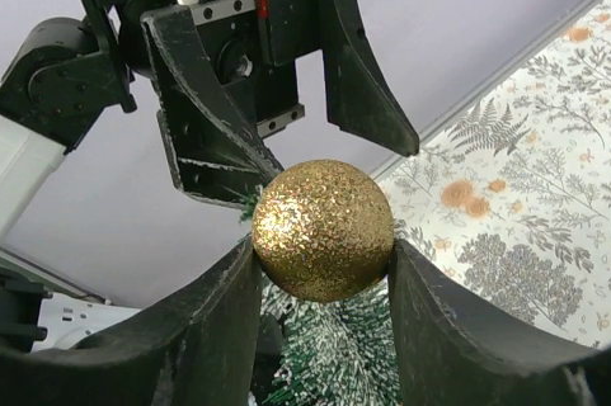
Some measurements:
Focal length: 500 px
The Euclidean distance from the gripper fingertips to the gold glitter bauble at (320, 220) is 3 centimeters.
